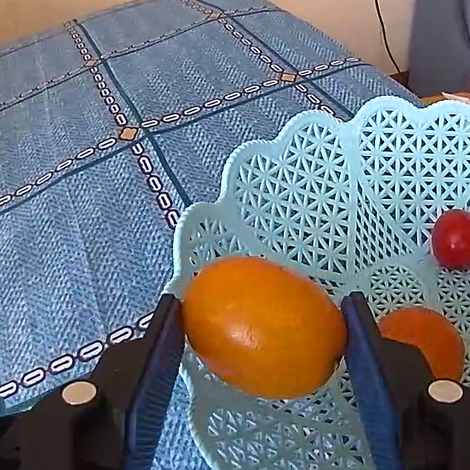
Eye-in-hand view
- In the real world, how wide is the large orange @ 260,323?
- 43 millimetres
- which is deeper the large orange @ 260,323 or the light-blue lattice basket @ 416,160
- The light-blue lattice basket
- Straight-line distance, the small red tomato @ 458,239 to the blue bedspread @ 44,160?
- 258 millimetres
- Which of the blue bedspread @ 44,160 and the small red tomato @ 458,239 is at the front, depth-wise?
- The small red tomato
